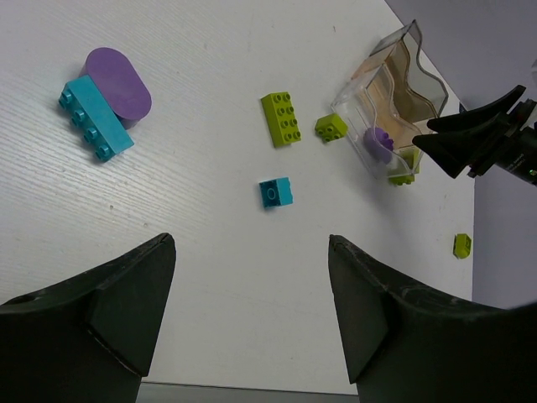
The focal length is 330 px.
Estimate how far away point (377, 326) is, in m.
0.084
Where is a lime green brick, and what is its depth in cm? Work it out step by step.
Position in the image: (278, 108)
Edge pixels: (274, 93), (288, 143)
Span in pixels = sqrt((288 - 274)^2 + (143 - 93)^2) = 52 px
Real span ≈ 6.2 cm
Distance from the camera = focal length * real span / span in pixels = 330 * 6.2 / 52 = 39.3 cm
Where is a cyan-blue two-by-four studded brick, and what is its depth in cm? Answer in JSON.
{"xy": [85, 102], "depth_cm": 25.6}
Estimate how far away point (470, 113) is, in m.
0.447
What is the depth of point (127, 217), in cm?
29.8
